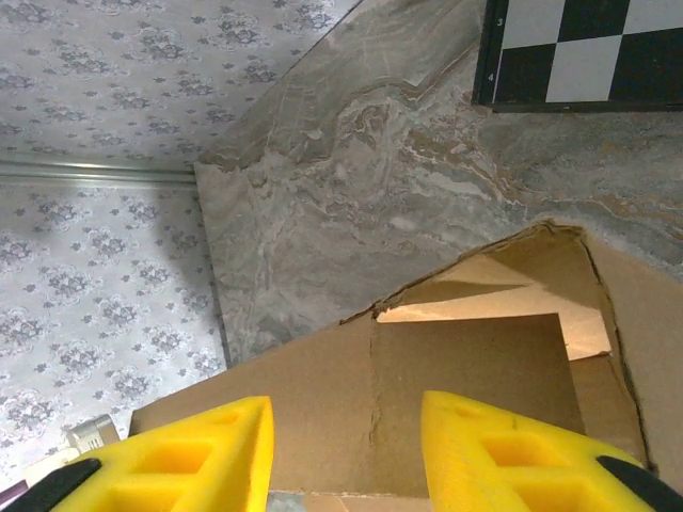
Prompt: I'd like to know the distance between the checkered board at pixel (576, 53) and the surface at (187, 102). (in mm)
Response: 488 mm

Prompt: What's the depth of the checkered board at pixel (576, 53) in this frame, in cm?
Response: 28.0 cm

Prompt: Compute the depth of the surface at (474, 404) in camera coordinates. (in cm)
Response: 8.3 cm

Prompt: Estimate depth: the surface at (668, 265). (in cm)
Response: 28.6 cm

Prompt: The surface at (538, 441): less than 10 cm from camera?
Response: yes

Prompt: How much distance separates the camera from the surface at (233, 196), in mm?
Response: 688 mm

